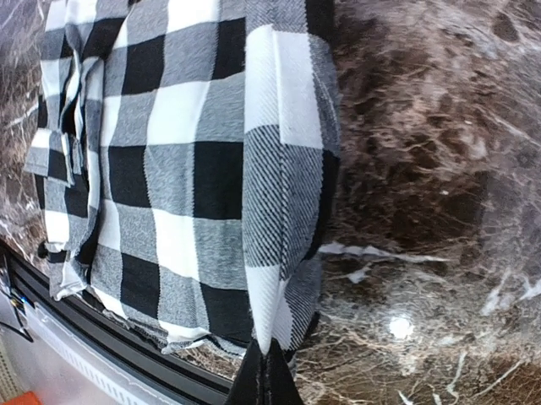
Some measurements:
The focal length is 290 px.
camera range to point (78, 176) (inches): 7.5
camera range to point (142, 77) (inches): 6.7
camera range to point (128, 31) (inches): 6.7
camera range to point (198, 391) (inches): 7.7
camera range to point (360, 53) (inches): 4.9
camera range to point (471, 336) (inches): 4.6
